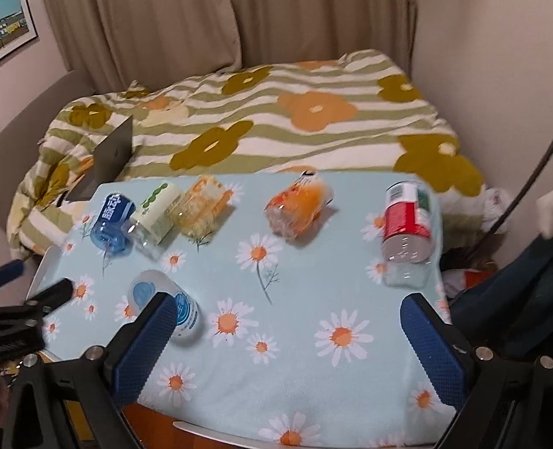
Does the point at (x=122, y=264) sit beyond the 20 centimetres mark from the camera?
yes

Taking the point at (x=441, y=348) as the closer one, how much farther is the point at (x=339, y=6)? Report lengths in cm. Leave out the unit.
101.8

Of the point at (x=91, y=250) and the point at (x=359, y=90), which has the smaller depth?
point at (x=91, y=250)

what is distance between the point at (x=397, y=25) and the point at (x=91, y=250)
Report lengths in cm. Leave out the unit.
167.5

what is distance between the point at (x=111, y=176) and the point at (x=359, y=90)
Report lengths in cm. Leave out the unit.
105.3

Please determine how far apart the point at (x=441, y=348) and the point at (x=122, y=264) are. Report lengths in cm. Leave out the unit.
44.4

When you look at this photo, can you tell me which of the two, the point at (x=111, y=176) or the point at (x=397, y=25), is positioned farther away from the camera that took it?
point at (x=397, y=25)

